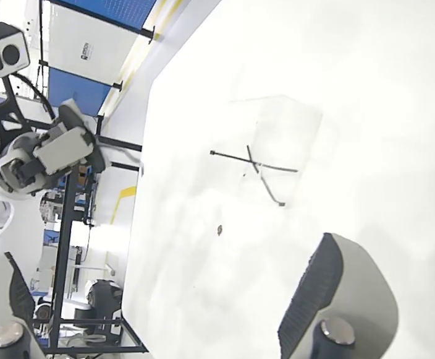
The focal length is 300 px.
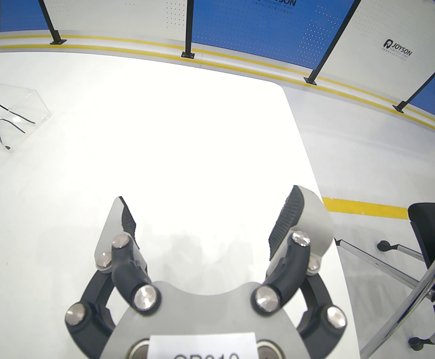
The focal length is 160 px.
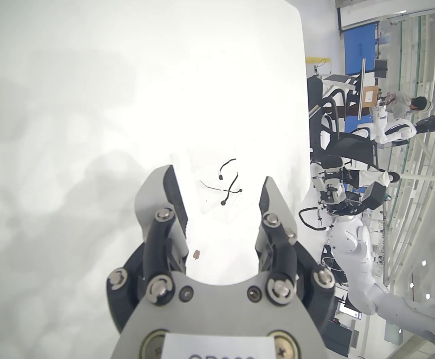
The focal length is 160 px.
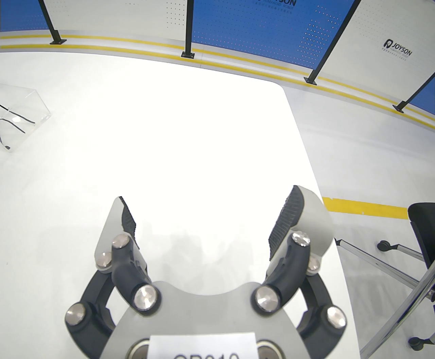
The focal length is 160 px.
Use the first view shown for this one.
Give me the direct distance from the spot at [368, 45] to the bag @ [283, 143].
10.5 centimeters
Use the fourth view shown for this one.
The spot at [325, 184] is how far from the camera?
106.0 centimeters or so.
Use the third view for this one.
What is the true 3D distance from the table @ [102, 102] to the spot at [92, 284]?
Approximately 15.0 centimeters.
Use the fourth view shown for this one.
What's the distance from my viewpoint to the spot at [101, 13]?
Depth: 128.7 centimeters.
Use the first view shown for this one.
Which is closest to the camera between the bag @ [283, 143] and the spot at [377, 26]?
The closer one is the spot at [377, 26].
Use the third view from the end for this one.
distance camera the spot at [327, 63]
It's roughly 186.0 centimeters from the lens.
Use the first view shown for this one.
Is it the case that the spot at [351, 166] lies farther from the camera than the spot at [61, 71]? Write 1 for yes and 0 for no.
0
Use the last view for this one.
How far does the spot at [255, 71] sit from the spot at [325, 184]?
Best guess: 141.9 centimeters.
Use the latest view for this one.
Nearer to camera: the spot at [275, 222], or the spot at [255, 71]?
Looks like the spot at [275, 222].
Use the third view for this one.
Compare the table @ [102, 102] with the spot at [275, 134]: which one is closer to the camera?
Pretty sure it's the table @ [102, 102].
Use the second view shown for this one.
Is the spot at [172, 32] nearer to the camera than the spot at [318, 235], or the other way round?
The spot at [318, 235], I think.
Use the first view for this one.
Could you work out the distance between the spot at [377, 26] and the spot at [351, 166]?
About 10.6 centimeters.
